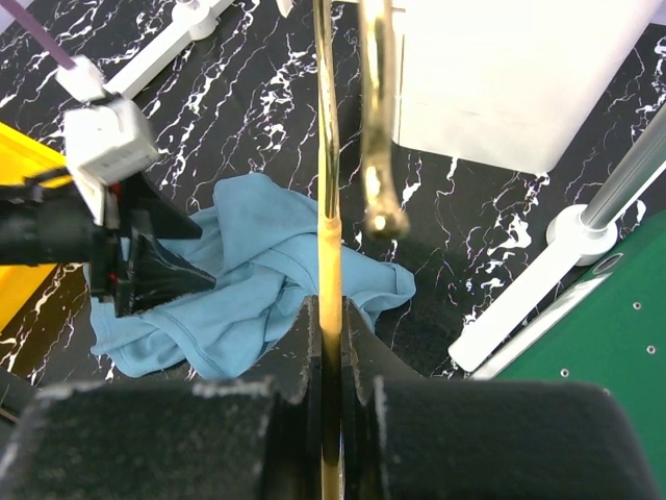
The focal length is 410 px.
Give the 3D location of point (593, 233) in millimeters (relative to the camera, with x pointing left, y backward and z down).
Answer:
(-240, -377, -19)

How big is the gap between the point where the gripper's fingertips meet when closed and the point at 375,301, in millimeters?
222

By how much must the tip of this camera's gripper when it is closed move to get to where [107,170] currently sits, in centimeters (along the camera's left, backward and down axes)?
(14.2, -10.4, -7.2)

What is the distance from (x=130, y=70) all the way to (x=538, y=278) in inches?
22.67

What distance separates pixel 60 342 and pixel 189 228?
20.4 centimetres

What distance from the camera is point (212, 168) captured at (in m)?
0.503

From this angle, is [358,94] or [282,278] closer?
[282,278]

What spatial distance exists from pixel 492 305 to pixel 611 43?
228 millimetres

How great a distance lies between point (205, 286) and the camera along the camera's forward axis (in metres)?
0.359

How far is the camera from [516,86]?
35.8cm

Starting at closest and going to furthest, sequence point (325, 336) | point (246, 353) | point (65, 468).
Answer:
point (65, 468), point (325, 336), point (246, 353)

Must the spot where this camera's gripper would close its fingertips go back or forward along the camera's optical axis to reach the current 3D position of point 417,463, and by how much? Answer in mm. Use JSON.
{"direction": "back", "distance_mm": 114}

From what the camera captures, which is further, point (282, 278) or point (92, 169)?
point (282, 278)

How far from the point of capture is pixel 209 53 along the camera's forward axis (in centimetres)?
58.3

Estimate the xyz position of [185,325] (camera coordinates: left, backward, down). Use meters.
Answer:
(0.149, -0.401, 0.070)

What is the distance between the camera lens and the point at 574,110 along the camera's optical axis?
0.360 meters

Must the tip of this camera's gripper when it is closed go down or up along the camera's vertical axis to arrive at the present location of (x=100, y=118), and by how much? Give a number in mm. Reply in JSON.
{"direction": "up", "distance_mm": 101}

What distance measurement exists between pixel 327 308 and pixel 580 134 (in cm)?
48.1

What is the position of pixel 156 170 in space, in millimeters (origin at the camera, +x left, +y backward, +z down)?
(228, -512, -106)

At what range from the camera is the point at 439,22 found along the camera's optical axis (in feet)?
1.073

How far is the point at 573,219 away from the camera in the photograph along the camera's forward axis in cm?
39.1

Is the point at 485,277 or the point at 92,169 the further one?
the point at 485,277

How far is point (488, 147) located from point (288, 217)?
0.228m

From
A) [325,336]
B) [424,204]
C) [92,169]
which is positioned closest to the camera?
[325,336]

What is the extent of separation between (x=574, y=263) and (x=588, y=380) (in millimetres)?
128

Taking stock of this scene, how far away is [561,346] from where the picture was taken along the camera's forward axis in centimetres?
31.0

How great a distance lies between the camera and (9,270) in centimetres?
41.8
